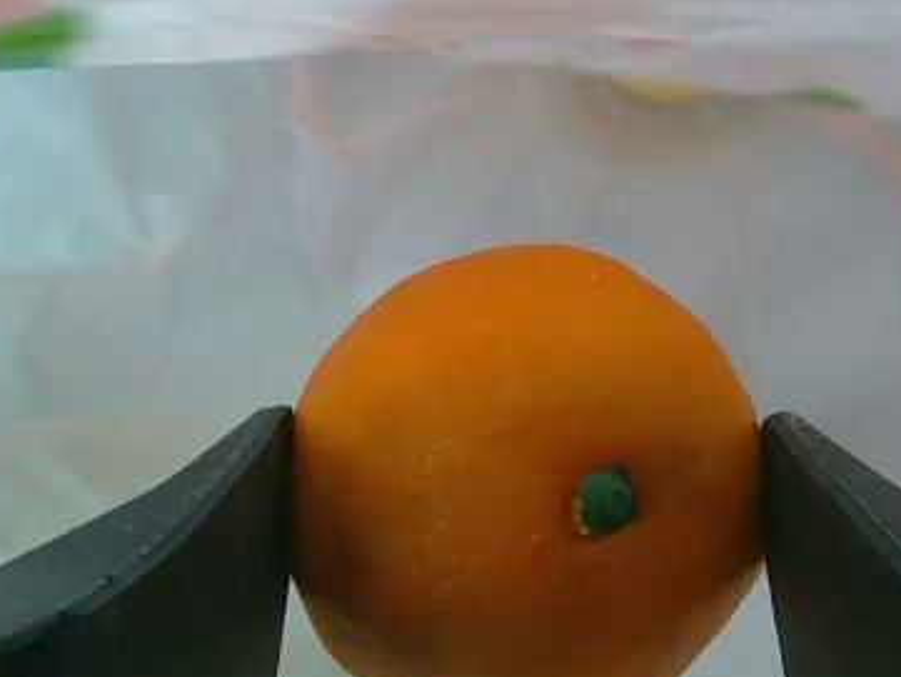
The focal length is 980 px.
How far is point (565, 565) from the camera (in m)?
0.126
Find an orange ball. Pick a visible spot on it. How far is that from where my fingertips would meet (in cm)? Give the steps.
Where the fingertips would meet: at (535, 430), depth: about 14.9 cm
Orange ball: at (527, 485), depth: about 12.5 cm
Forward = object depth - fingertip depth = 12.5 - 14.9 = -2.4 cm
Right of the fingertips: about -0.1 cm
Down from the fingertips: about 0.4 cm
Total distance = sqrt(forward^2 + right^2 + down^2) = sqrt((-2.4)^2 + (-0.1)^2 + 0.4^2) = 2.4 cm
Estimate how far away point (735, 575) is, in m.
0.137
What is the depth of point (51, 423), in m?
0.317
